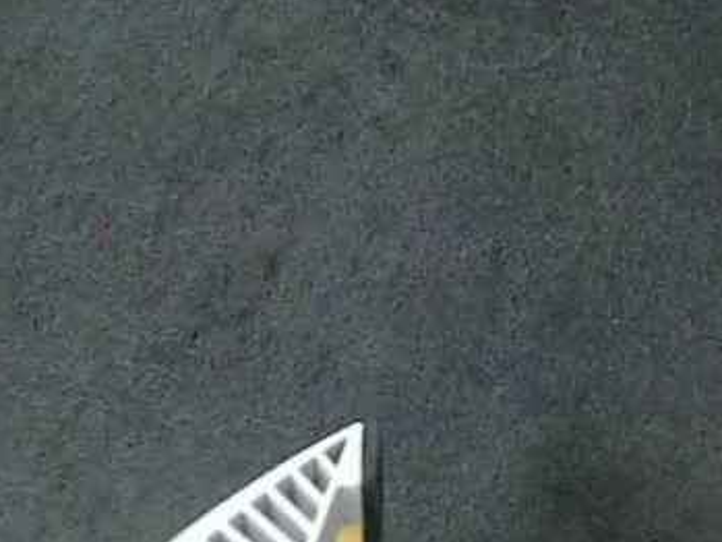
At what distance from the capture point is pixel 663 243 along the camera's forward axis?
0.596 ft

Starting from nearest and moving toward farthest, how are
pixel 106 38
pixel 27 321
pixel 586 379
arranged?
pixel 586 379 < pixel 27 321 < pixel 106 38

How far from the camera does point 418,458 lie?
17.4 centimetres

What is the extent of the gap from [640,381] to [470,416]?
33mm

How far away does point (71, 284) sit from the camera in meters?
0.196

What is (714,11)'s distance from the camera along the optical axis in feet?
0.646

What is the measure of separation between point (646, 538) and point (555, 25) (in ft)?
0.351

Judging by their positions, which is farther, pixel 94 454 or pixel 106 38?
pixel 106 38

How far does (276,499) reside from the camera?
110 mm

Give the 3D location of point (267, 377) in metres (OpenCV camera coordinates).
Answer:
(-0.018, 0.021, 0.184)

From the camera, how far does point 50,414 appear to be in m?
0.188

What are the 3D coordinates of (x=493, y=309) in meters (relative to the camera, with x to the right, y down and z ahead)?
(0.026, 0.007, 0.182)

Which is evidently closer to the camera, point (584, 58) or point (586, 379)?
point (586, 379)

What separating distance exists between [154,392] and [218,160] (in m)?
0.050

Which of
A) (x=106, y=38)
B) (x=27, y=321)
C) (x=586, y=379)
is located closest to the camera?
(x=586, y=379)

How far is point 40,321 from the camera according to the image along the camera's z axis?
0.195 meters

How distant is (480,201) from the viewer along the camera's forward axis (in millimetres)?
190

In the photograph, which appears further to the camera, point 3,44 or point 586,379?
point 3,44

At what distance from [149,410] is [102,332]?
2.0 cm

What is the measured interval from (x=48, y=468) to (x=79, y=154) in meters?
0.067

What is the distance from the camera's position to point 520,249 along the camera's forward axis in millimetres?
185

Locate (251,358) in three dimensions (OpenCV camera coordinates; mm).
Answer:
(-21, 17, 185)
